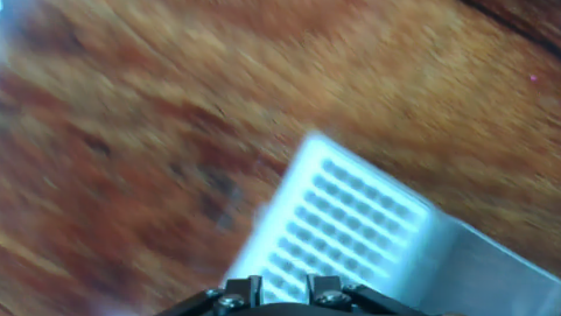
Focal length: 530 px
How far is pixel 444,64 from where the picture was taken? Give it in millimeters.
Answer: 358 millimeters
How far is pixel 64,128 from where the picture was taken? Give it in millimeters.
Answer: 372 millimeters
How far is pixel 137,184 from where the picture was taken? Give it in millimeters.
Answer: 374 millimeters
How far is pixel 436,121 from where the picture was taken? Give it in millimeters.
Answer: 361 millimeters
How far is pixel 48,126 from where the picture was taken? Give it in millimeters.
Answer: 373 millimeters
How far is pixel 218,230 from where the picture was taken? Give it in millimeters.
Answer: 374 millimeters
